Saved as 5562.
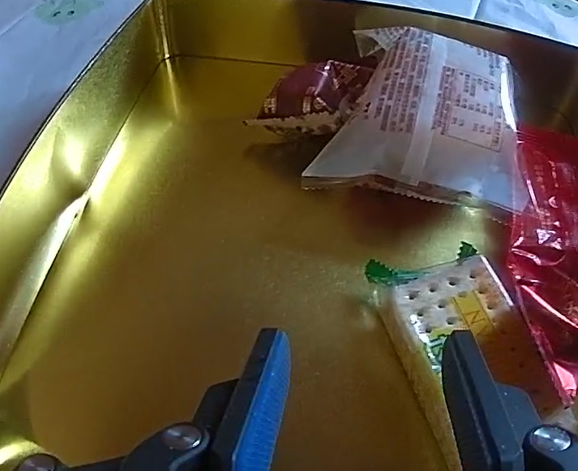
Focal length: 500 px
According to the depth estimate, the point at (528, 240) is 20.6cm from the camera.
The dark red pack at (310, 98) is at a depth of 23.4cm.
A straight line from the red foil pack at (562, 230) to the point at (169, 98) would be 22.8cm long.
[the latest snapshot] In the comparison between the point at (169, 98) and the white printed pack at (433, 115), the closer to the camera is the white printed pack at (433, 115).
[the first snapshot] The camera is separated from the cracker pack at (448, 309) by 18.3cm.
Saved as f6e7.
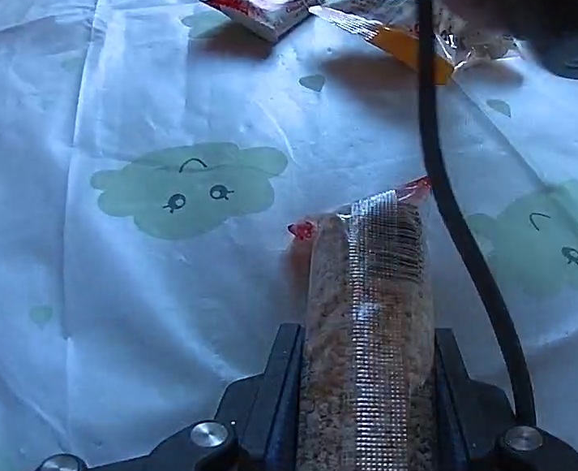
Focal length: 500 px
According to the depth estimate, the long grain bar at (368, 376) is 9.2cm from the camera.
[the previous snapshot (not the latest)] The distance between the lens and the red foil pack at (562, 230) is 20.8cm.
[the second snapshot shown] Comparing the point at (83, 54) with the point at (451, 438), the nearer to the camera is the point at (451, 438).
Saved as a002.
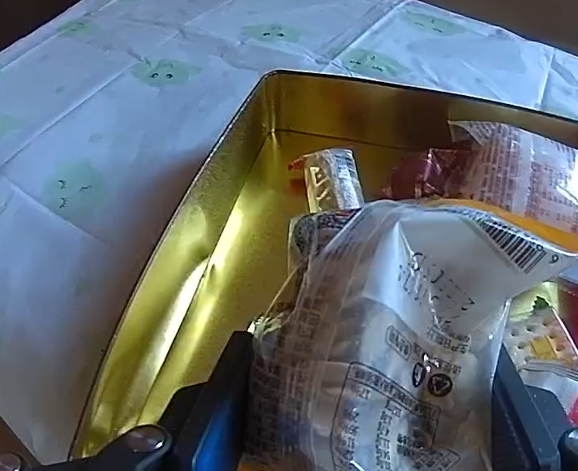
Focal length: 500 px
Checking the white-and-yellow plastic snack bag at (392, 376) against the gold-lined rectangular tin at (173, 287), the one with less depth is the white-and-yellow plastic snack bag.
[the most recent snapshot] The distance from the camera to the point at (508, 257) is 9.4cm.
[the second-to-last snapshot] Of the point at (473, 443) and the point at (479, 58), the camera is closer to the point at (473, 443).
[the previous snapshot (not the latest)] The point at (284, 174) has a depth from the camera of 16.9cm.
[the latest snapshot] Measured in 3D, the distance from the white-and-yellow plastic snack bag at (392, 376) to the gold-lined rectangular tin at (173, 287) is 17.2cm.
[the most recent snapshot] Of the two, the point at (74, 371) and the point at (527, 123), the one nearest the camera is the point at (74, 371).
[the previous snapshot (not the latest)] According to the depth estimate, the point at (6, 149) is 17.5cm from the camera.
